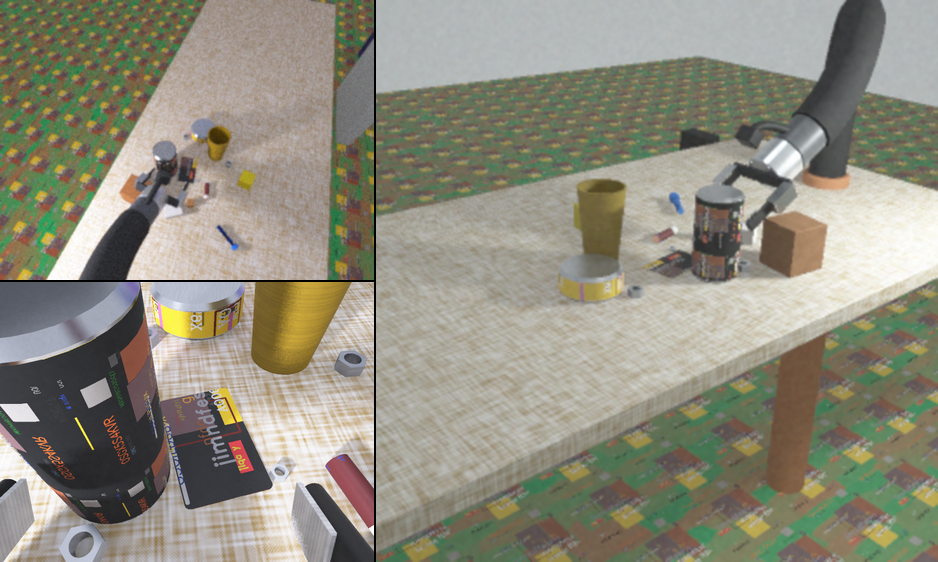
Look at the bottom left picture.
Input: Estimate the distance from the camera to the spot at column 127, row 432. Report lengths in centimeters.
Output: 10.6
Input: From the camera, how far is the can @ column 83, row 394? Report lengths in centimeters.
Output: 8.2
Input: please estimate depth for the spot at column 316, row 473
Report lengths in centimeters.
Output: 17.6
